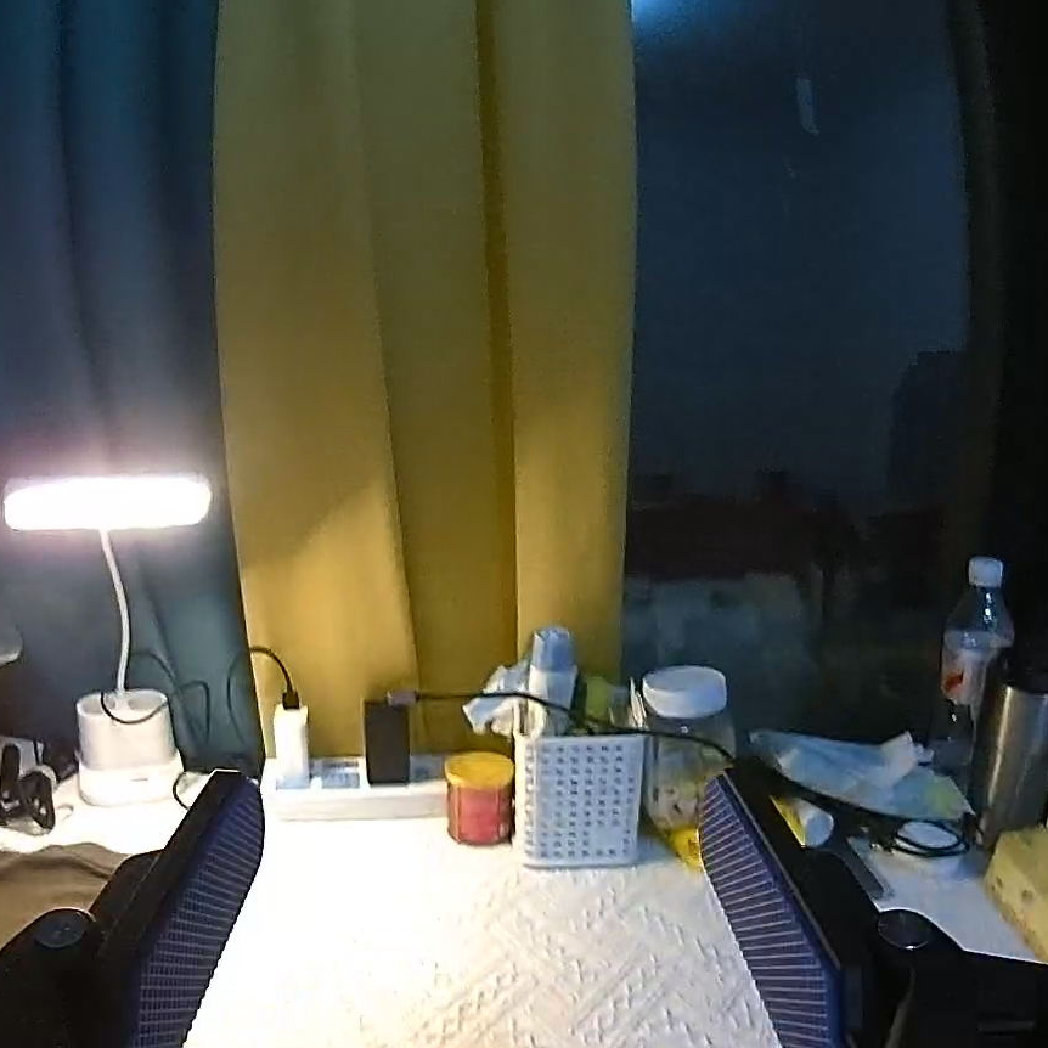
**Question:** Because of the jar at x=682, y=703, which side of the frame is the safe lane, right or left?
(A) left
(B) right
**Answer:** A

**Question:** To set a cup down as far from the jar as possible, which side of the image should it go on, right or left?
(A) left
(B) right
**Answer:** A

